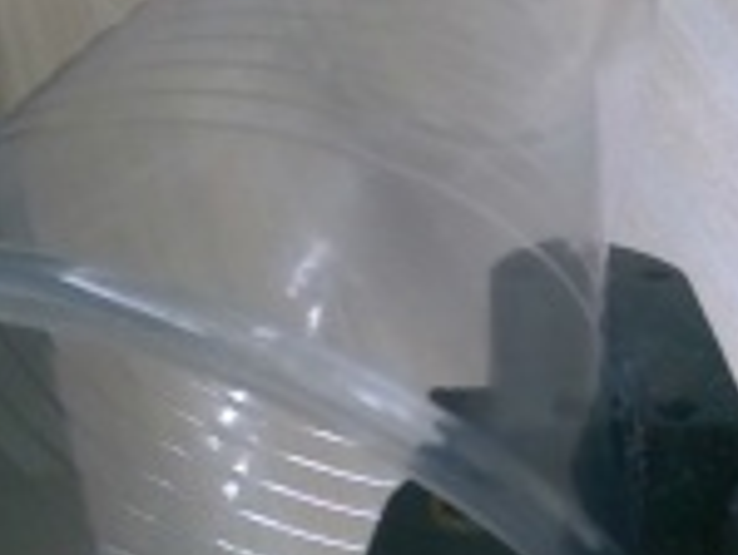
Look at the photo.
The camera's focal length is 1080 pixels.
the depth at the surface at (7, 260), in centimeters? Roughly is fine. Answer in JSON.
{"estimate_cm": 8}
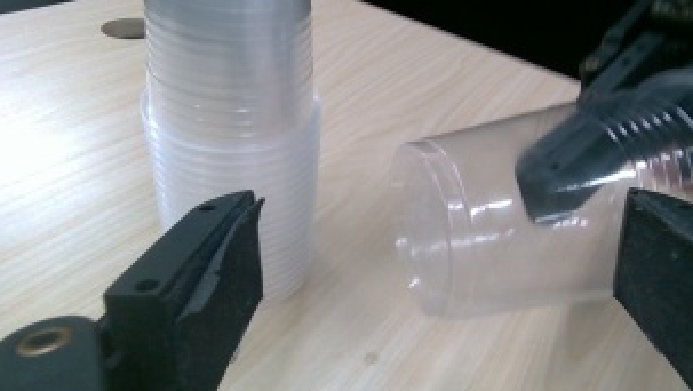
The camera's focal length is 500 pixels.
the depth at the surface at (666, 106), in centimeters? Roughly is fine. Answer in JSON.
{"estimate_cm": 14}
